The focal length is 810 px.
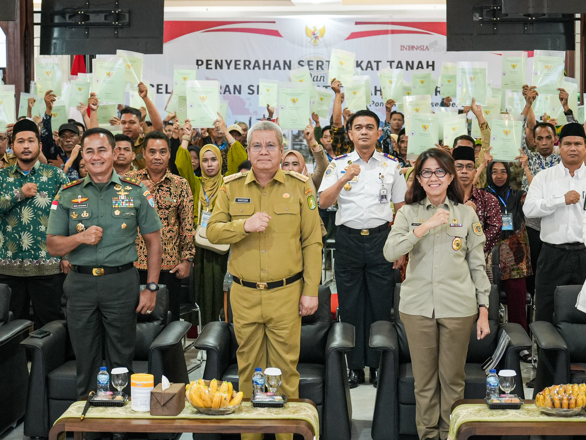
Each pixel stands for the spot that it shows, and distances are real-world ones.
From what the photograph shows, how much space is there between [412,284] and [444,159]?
65cm

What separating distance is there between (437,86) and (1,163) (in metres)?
7.62

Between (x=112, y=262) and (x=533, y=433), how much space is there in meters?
2.15

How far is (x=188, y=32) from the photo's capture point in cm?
1237

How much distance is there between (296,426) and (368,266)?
181cm

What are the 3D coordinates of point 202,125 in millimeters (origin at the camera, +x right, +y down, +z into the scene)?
(-710, -740, 6322)

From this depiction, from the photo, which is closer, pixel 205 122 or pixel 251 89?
pixel 205 122

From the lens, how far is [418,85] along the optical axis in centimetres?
708

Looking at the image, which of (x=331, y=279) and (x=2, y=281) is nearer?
(x=2, y=281)

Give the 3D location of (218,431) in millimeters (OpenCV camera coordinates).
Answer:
(-308, 879, 3364)

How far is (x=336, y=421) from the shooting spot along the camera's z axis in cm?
427

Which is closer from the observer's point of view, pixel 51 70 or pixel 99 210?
pixel 99 210

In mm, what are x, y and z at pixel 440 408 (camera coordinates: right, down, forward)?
(754, 965, 4166)

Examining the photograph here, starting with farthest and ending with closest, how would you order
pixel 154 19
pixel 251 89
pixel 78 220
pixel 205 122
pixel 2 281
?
1. pixel 251 89
2. pixel 154 19
3. pixel 205 122
4. pixel 2 281
5. pixel 78 220

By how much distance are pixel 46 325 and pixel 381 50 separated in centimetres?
874

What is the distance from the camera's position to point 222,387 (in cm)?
356

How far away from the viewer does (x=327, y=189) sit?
16.1 feet

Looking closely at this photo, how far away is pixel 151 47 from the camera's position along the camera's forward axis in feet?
27.7

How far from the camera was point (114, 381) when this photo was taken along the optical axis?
3706 mm

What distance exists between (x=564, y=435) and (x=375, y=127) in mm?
2162

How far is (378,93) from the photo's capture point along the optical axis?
11.9m

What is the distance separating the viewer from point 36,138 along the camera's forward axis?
508cm

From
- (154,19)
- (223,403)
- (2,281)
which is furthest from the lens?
(154,19)
